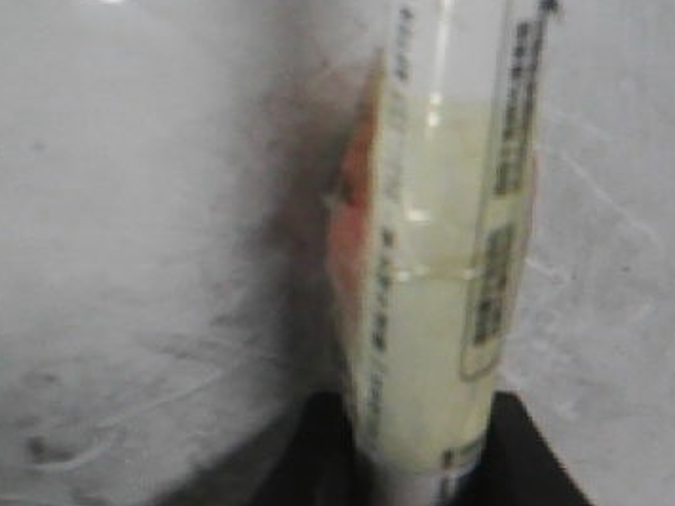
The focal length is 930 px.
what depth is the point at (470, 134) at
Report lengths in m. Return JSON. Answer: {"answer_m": 0.083}
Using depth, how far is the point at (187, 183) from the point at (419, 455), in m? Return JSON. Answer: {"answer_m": 0.040}
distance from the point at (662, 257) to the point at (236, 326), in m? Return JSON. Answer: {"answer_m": 0.074}
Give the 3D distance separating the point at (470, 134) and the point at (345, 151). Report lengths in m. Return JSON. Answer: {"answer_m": 0.034}
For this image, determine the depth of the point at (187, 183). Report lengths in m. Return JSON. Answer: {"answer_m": 0.108}
